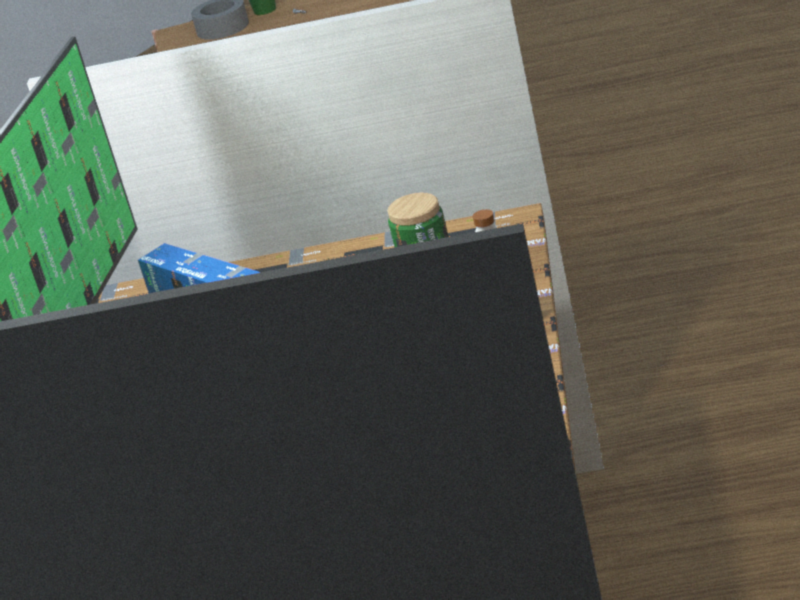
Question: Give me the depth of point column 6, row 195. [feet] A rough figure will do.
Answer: 9 ft

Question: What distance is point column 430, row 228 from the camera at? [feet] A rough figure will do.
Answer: 9 ft

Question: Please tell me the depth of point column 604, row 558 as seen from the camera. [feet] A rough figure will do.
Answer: 11 ft

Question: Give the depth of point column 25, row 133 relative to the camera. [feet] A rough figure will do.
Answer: 9 ft

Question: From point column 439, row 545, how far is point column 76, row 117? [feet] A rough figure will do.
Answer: 3 ft

